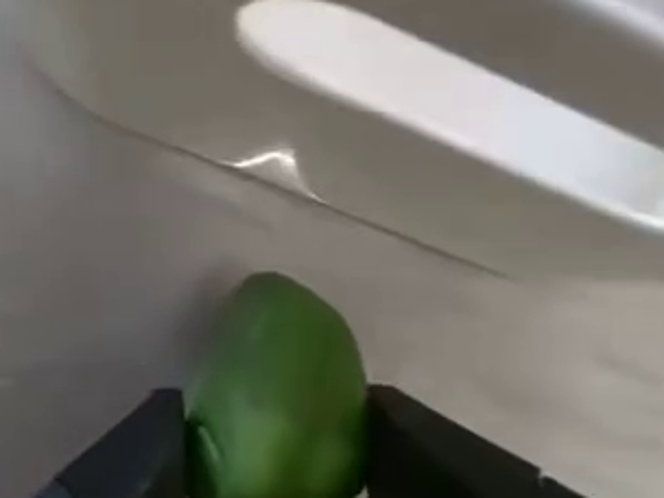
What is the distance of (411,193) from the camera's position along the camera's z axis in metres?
0.112

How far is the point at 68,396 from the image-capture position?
0.107 meters

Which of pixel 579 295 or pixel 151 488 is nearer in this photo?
pixel 151 488

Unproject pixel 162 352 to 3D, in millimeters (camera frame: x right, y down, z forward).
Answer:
(-28, 17, 113)

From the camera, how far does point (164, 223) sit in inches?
4.58

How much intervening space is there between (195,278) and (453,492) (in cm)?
5.9

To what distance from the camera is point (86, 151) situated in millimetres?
113

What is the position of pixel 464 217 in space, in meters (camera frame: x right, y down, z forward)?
(0.020, -0.005, 0.117)

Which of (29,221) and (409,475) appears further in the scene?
(29,221)

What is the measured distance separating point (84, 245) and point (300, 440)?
49mm

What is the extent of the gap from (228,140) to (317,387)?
4.0 centimetres

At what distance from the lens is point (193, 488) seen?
9.1 centimetres

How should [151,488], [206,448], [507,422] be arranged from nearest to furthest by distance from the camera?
[151,488]
[206,448]
[507,422]

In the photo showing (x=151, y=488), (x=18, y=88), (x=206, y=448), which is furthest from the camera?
(x=18, y=88)

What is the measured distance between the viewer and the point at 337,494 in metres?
0.094

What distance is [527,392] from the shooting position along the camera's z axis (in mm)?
136

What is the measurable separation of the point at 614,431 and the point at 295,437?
7.7 cm

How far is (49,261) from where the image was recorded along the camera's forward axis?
10.9 cm

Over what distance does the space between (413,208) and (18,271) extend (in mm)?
64

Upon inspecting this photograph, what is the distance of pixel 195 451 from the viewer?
91mm

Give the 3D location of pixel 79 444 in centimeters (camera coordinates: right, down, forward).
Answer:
(-4.0, 3.1, 10.7)
